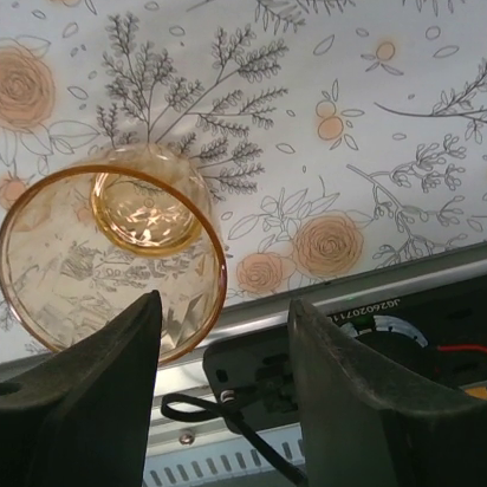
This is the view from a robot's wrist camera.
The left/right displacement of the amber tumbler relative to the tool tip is 0.062 m left.
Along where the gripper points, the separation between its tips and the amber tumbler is 0.090 m.
